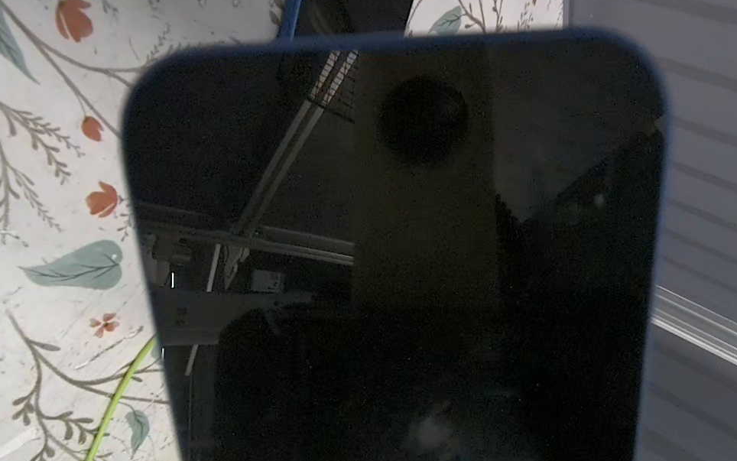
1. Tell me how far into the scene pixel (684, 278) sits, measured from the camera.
Around 0.648 m.
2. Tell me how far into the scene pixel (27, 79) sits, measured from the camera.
Around 0.167 m.
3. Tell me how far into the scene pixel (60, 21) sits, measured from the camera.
Around 0.168 m.
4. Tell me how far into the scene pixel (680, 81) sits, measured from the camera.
Around 0.457 m.
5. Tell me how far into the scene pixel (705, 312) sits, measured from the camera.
Around 0.663 m.
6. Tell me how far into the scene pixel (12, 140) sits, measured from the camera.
Around 0.169 m.
